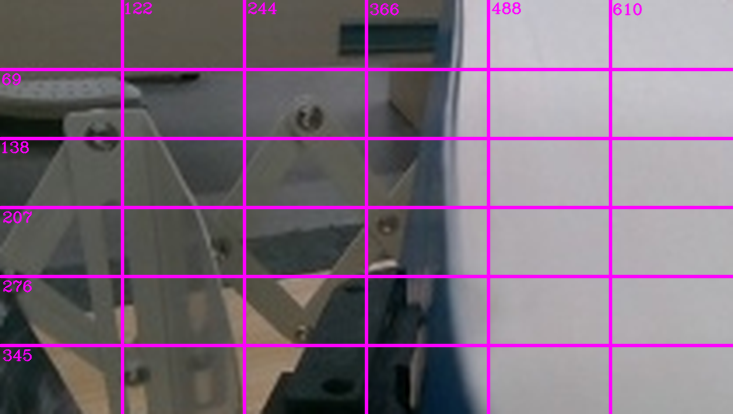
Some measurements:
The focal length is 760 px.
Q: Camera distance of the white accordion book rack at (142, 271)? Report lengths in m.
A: 0.28
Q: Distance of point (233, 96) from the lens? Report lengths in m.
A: 2.20
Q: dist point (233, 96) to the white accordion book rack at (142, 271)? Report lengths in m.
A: 1.97
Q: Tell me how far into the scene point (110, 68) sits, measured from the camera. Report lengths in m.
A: 1.44
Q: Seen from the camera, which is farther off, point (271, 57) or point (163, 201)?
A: point (271, 57)
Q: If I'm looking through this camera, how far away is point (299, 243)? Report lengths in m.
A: 1.58
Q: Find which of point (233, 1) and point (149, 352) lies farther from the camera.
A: point (233, 1)
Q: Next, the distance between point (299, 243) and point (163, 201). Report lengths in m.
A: 1.32
